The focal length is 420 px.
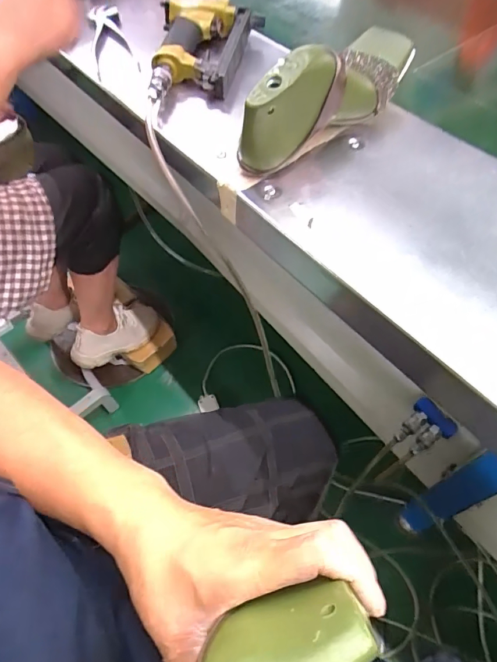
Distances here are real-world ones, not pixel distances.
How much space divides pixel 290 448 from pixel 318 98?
14.81 inches

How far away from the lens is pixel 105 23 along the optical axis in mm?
640

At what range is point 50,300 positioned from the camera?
40.61 inches

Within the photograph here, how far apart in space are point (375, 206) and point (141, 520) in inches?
13.82

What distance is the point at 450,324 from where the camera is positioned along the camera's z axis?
1.194 feet

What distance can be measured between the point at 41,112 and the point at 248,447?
1.54 meters

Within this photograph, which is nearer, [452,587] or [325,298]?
[325,298]

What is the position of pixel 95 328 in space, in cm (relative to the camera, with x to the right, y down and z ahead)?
(-35.7, -0.5, 98.8)

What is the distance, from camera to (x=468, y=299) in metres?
0.37

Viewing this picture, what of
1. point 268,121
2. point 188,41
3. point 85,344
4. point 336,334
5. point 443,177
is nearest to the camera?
point 268,121

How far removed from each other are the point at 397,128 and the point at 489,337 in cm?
28.5

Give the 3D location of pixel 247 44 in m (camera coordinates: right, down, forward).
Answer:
(-0.001, -0.380, 0.563)

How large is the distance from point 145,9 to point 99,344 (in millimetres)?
666

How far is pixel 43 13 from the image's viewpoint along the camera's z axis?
0.61m

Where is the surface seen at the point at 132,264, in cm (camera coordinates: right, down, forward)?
(-37.9, -21.9, 139.6)

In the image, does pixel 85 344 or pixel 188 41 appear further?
pixel 85 344

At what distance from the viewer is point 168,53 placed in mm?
512

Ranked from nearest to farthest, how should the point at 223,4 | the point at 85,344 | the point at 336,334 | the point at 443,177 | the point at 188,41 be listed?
the point at 443,177, the point at 223,4, the point at 188,41, the point at 336,334, the point at 85,344

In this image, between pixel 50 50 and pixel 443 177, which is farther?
pixel 50 50

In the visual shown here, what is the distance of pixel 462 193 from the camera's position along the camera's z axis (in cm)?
43.4

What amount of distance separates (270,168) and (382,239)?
0.13 metres

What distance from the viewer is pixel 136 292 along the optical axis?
1.31 metres

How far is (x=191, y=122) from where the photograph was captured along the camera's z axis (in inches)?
21.45
